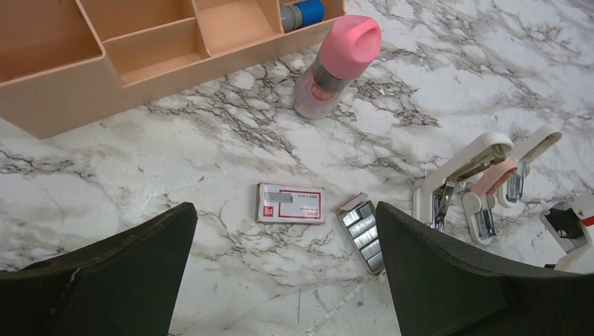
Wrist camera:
Question: Estimate how far the stapler near 547,134 sits to the left or right of the gripper tips. (Unit: centimetres)
Answer: right: 30.6

Question: What's the camera depth reading for the stapler near 547,134, in centimetres?
Answer: 36.0

Question: Do you know how far the fingertips are from the pink-capped bottle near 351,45, in centimetres?
Answer: 13.9

